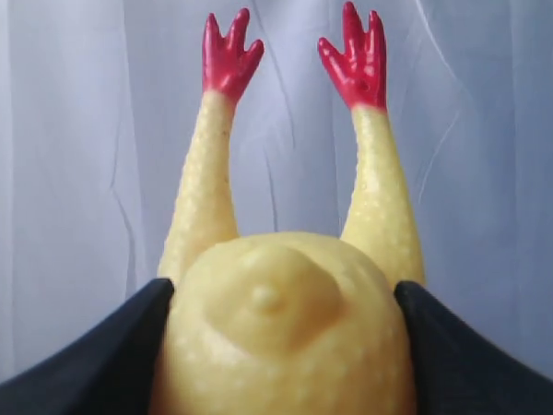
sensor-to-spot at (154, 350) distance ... 10 centimeters.
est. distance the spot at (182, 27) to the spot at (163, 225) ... 23 centimeters.
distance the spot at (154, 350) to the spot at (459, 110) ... 63 centimeters.
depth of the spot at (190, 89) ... 53 centimeters.
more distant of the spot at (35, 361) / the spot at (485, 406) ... The spot at (35, 361).
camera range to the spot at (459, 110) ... 64 centimeters.
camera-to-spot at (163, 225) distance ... 52 centimeters.
